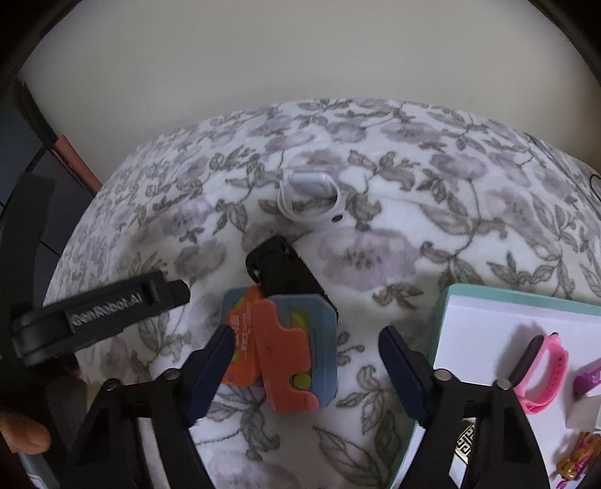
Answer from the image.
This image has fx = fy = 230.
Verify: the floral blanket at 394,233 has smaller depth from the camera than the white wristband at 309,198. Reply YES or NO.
YES
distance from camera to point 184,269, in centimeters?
I'd say 21.3 centimeters.
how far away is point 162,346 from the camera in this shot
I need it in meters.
0.177 meters from the camera.
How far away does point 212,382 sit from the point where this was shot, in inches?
Approximately 3.2 inches.
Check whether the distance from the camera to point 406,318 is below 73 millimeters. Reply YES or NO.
NO
